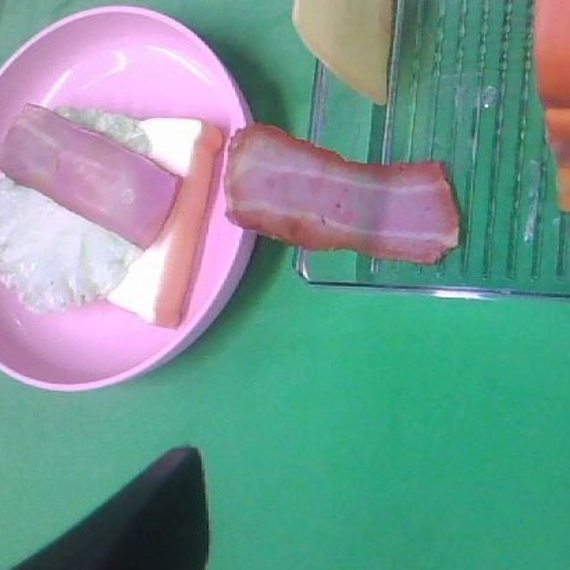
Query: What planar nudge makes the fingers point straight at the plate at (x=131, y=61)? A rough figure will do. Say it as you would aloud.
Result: left fourteen centimetres / up six centimetres
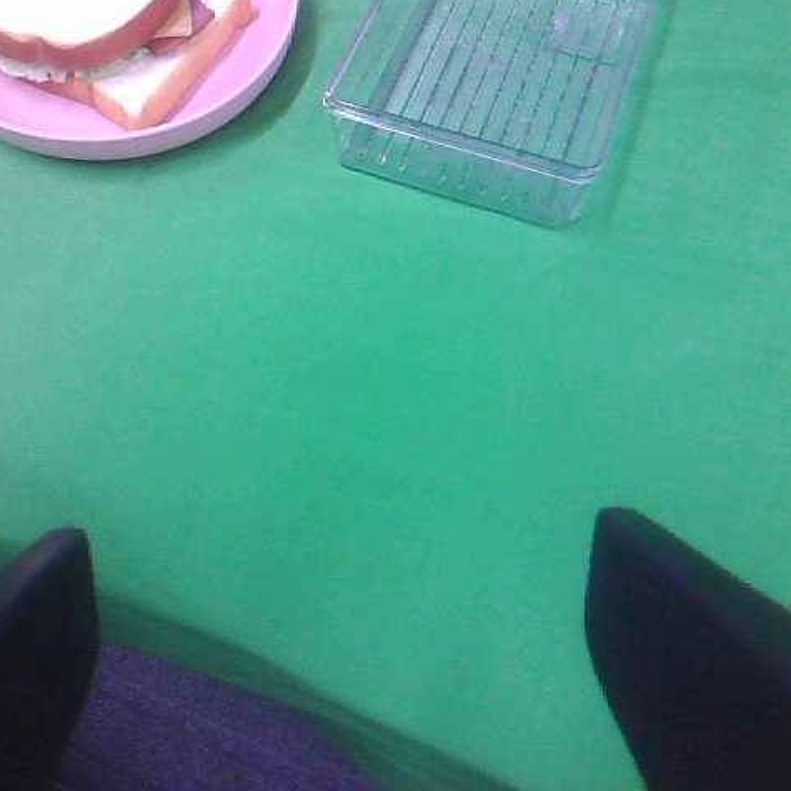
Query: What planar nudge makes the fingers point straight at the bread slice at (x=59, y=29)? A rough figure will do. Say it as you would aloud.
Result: left twelve centimetres / up eight centimetres
